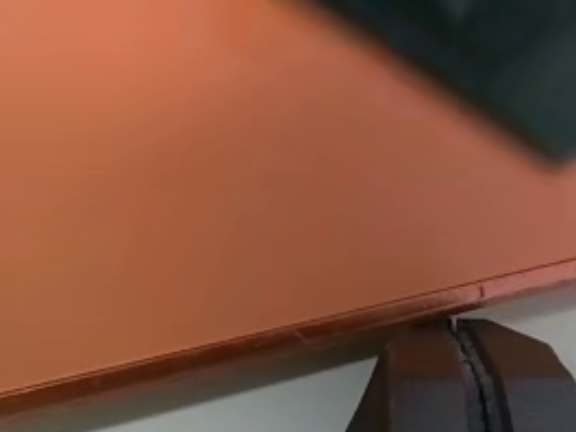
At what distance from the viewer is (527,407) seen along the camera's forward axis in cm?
6.9

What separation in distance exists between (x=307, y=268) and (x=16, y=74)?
0.032 m

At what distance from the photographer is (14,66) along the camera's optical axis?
82 mm

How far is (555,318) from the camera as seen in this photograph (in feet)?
0.344

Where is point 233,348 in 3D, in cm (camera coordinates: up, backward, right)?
(-1.3, -8.4, -0.5)

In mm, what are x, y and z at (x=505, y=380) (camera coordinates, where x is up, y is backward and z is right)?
(-14, -72, 19)

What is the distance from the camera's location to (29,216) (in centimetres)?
8.1

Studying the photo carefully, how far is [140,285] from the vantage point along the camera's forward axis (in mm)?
82

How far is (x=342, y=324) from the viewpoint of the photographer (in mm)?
86

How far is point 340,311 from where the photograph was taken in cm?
8.5

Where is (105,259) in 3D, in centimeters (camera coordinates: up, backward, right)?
(-0.4, -8.2, -1.7)

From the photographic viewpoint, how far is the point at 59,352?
0.267 feet

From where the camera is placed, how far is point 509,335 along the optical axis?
82 mm

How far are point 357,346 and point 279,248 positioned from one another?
1.7 centimetres
